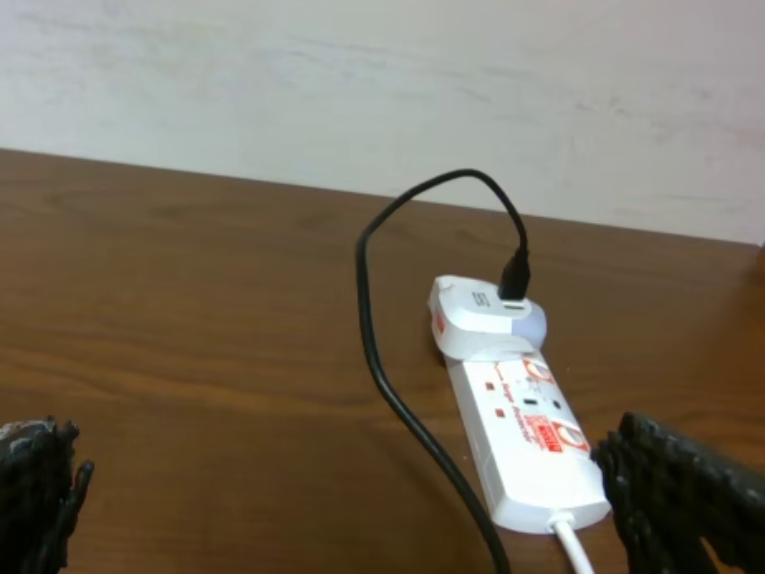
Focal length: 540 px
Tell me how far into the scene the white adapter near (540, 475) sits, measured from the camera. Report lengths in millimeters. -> 272 mm
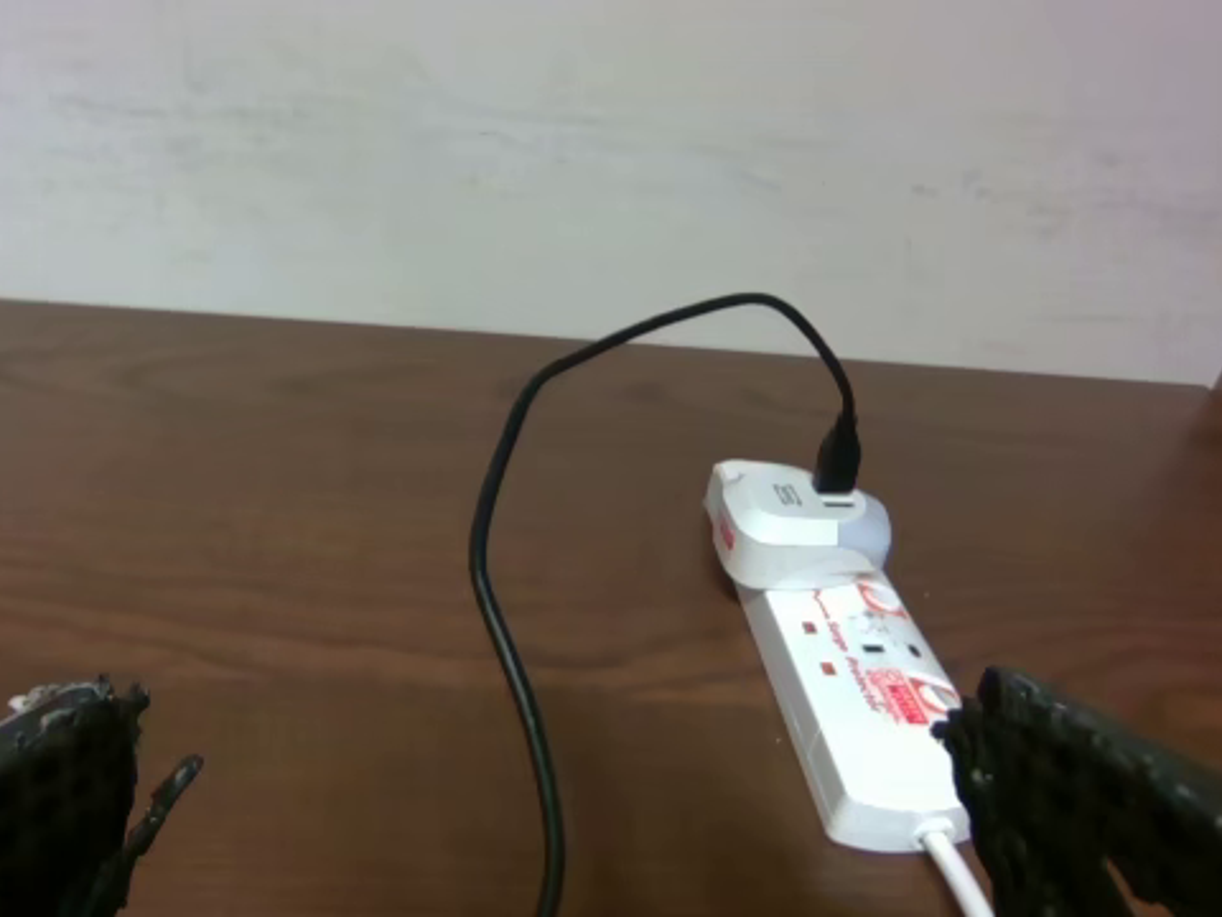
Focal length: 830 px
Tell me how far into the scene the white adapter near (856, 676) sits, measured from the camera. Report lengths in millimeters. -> 309 mm
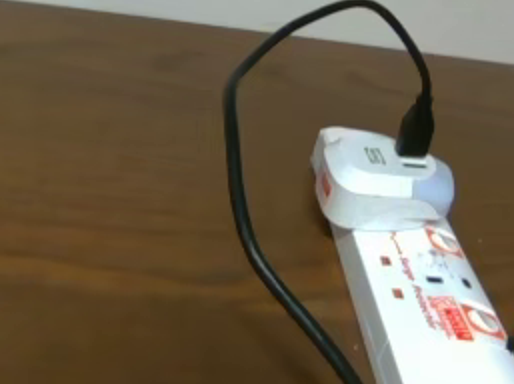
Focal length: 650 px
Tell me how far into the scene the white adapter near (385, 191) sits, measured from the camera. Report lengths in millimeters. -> 336 mm
